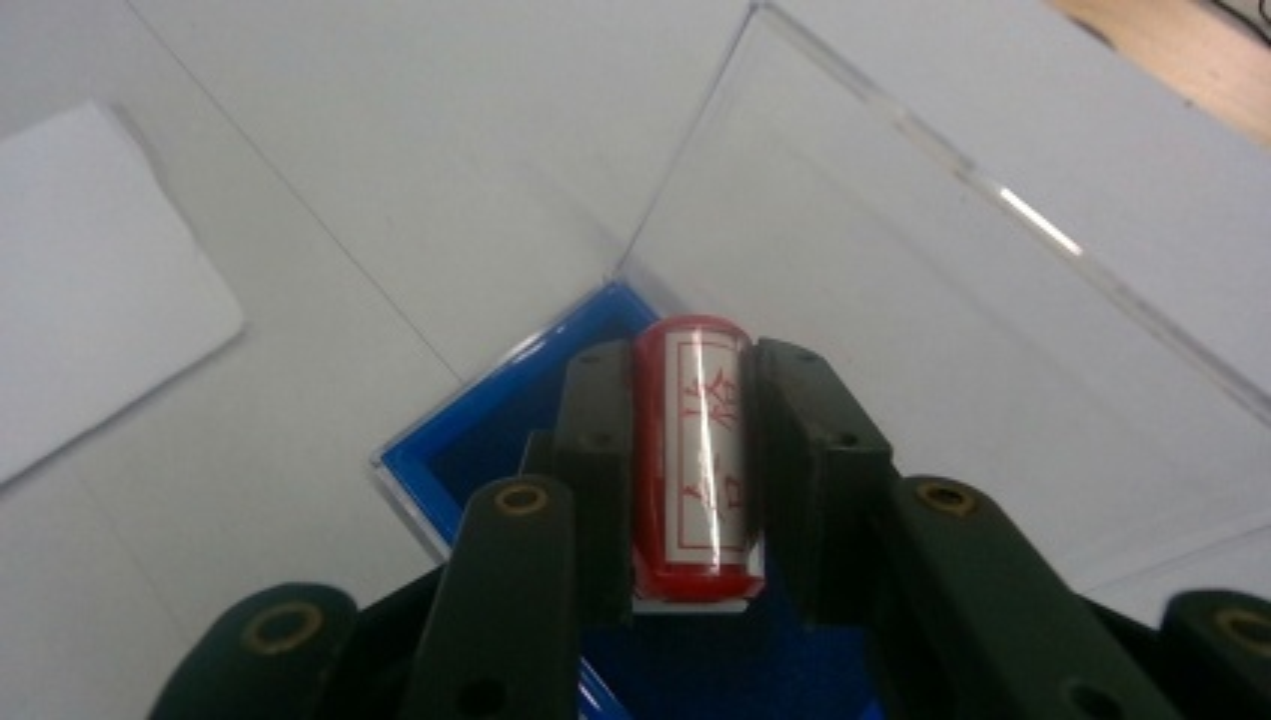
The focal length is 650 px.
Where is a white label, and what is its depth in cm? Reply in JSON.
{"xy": [702, 460], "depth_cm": 8.9}
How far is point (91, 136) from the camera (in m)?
0.212
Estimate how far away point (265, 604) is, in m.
0.060
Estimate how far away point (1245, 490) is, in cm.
20.3
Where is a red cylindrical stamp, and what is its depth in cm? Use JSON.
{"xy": [699, 565], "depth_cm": 8.3}
